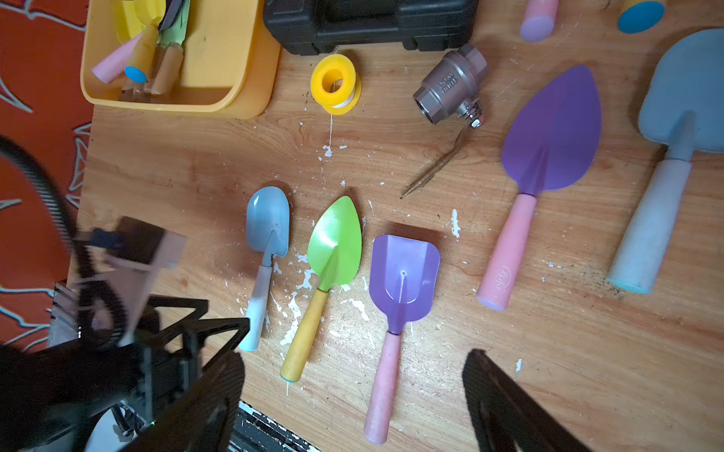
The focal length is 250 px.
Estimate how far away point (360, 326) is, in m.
0.306
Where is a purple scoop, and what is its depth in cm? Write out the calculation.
Location: (405, 259)
Edge pixels: (391, 332), (409, 238)
Apparent span = √((409 - 391)² + (332 - 238)²) = 96 px
Physical span ≈ 9.9 cm
Depth = focal length · physical span / apparent span = 250 · 9.9 / 96 = 25.8 cm
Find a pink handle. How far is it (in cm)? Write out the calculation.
Location: (501, 272)
Edge pixels: (489, 307), (527, 194)
Apparent span = √((527 - 489)² + (307 - 194)²) = 119 px
Physical span ≈ 10.4 cm
Depth = focal length · physical span / apparent span = 250 · 10.4 / 119 = 21.8 cm
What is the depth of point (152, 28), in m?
0.418
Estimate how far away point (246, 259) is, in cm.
37.1
